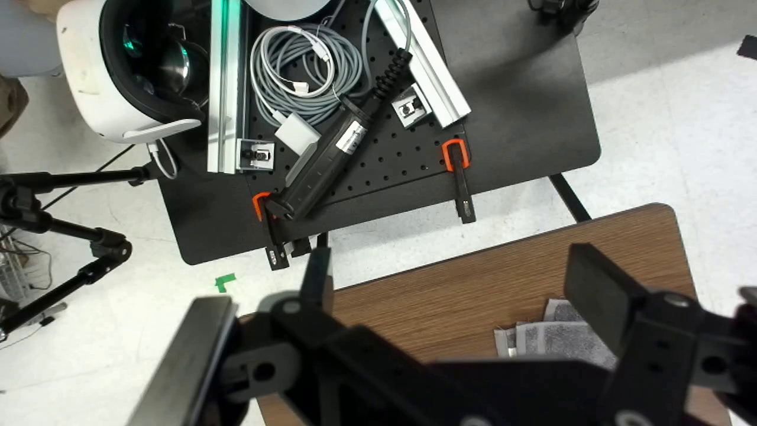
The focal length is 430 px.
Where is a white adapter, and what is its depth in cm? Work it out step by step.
Pixel: (298, 134)
Edges: (283, 122), (310, 145)
Size in pixels = sqrt((310 - 283)**2 + (145 - 122)**2) = 35 px
Actual size ~ 4.5 cm
Depth = focal length * actual size / size in pixels = 430 * 4.5 / 35 = 55.3 cm
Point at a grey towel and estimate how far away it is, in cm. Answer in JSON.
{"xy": [568, 340], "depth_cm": 58.4}
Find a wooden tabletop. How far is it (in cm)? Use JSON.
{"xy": [414, 307], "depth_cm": 62.6}
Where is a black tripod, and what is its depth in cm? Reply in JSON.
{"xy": [27, 216], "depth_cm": 48.1}
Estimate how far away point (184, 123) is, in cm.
49.6
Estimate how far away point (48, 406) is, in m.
1.602
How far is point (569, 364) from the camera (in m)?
0.095
